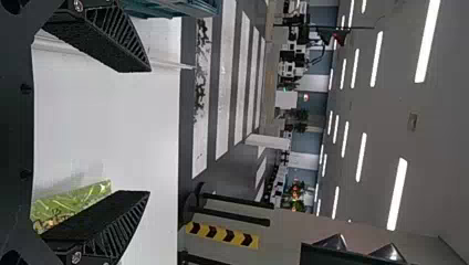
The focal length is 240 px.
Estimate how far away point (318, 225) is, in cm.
272.0
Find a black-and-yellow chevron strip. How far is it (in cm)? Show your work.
Location: (233, 237)
Edge pixels: (186, 226), (258, 243)
Span in pixels = √((258 − 186)² + (243 − 226)²) = 74 px
Physical span ≈ 77.5 cm
Depth = focal length × physical span ÷ span in pixels = 240 × 77.5 ÷ 74 = 251.4 cm
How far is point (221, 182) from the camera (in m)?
3.73
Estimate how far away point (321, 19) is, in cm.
1294.5
